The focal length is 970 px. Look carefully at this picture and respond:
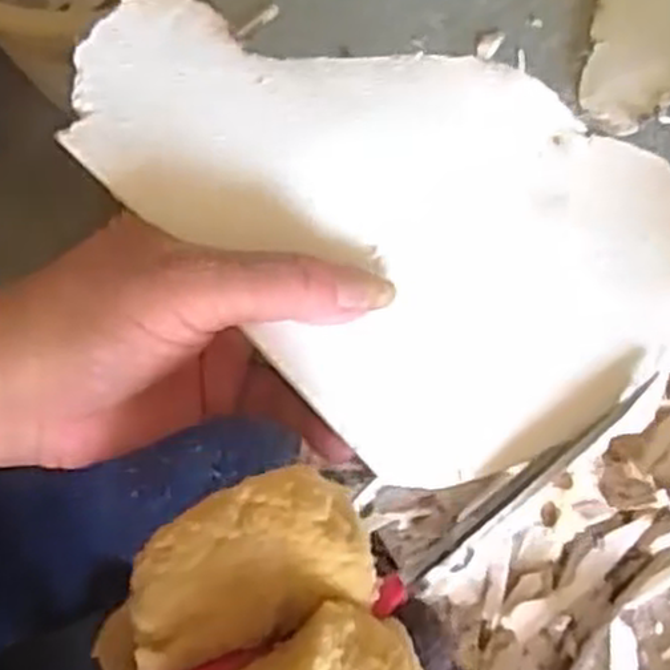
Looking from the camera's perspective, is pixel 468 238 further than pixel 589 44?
No

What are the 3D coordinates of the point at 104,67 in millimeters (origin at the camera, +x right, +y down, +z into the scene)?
(-74, -86, 308)

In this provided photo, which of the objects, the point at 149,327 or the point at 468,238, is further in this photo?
the point at 468,238

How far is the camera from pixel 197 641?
0.237 meters

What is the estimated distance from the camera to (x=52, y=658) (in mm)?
379

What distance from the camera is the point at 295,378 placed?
0.936ft

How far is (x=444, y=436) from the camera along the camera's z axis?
0.292 metres

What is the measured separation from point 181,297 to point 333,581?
8.3 cm

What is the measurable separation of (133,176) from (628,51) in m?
0.256

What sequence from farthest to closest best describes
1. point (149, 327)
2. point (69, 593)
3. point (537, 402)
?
point (69, 593)
point (537, 402)
point (149, 327)

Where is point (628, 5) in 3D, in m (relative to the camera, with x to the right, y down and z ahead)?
(0.141, -0.158, 0.447)

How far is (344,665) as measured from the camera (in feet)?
0.740

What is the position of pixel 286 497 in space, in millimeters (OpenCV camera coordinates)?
(-11, 38, 235)

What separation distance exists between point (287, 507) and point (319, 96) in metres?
0.140

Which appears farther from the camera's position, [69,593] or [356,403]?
[69,593]

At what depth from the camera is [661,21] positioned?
431 mm

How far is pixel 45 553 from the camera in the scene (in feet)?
1.300

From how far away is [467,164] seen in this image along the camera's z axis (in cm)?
30.4

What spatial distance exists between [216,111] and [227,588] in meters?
0.147

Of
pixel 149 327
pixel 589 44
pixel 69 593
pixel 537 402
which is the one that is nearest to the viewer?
pixel 149 327

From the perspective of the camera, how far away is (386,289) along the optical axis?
28.8 cm

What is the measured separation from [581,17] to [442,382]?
0.255 m

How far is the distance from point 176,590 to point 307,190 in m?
0.125
